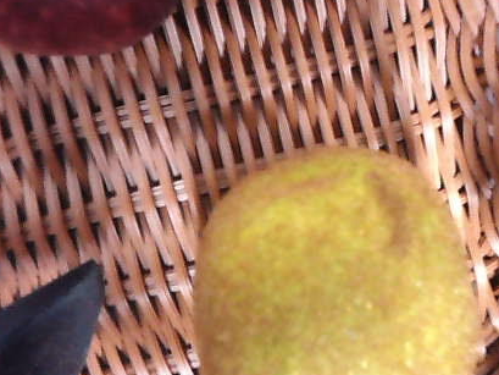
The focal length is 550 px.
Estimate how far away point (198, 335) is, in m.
0.104
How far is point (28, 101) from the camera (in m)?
0.136
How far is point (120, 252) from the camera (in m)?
0.144
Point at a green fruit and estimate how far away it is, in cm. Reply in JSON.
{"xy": [338, 315], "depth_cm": 9.5}
